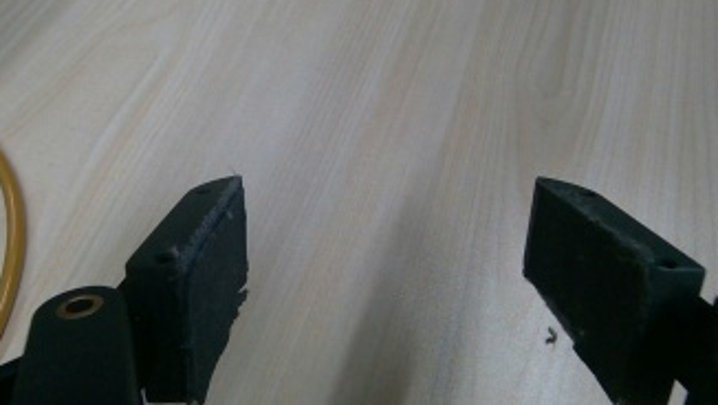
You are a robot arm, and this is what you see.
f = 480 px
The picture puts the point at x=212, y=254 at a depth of 0.081 m.
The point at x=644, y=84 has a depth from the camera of 0.199 m.
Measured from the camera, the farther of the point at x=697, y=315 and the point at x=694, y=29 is the point at x=694, y=29.
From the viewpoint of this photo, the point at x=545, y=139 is 0.186 m away.
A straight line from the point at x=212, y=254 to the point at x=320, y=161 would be 0.101 m long.
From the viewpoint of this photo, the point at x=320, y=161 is 0.178 m away.
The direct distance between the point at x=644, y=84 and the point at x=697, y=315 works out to 0.159 m.
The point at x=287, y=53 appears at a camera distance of 0.198 m.
